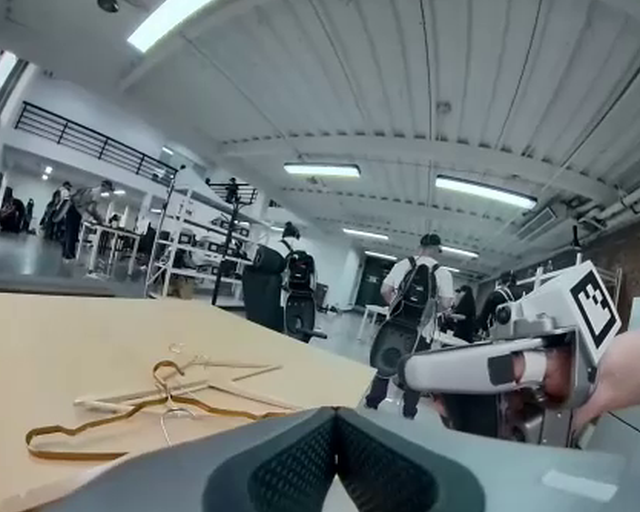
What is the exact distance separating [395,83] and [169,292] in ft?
12.75

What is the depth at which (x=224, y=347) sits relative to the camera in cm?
66.0

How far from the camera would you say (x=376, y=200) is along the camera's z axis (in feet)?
15.11

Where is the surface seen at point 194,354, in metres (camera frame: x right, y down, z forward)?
(-0.337, 0.252, 0.540)

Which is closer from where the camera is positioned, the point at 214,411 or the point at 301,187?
the point at 214,411

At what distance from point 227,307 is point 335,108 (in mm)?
3547

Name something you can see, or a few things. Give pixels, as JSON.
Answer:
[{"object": "hangers", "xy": [164, 390]}]

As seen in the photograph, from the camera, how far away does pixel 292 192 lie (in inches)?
201.61

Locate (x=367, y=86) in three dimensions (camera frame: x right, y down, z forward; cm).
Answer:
(42.5, -162.5, 198.6)

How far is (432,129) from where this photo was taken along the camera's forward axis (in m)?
2.23

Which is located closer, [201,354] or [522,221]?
[201,354]

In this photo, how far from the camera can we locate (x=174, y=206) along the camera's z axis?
11.085 feet

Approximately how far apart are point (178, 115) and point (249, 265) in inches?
131.43

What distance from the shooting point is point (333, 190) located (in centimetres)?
472.3

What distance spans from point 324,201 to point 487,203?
3.24 meters

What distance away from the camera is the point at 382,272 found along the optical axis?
16.794 feet

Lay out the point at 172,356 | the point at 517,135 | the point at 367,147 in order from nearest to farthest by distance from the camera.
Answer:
the point at 172,356 → the point at 517,135 → the point at 367,147

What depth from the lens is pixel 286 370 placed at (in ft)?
2.02
